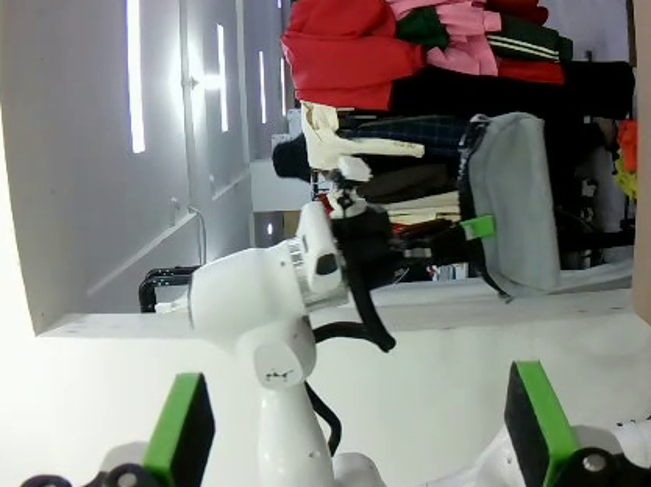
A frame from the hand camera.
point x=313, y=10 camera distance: 1.68 m
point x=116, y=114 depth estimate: 2.68 m
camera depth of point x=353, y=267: 0.59 m
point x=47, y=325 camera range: 2.04 m
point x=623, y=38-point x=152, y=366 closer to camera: point x=152, y=366
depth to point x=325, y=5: 1.66 m
